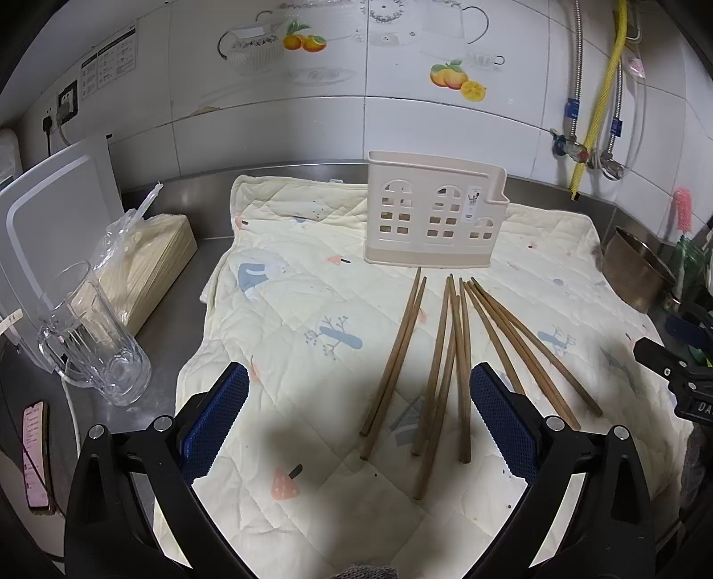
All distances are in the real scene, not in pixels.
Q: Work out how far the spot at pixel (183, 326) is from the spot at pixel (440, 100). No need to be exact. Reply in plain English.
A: About 19 in, straight-line.
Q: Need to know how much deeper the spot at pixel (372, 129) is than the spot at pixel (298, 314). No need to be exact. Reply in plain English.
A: The spot at pixel (372, 129) is 3 in farther back.
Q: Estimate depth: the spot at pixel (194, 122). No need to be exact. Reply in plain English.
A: Its depth is about 13 in.
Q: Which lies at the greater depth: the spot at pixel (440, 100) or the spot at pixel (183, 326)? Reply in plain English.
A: The spot at pixel (440, 100), it's more distant.
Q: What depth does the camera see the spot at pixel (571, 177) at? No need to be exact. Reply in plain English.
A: 17 in.
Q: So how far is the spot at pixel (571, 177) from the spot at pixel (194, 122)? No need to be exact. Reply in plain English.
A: About 29 in apart.
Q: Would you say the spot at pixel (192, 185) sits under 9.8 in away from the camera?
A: No.
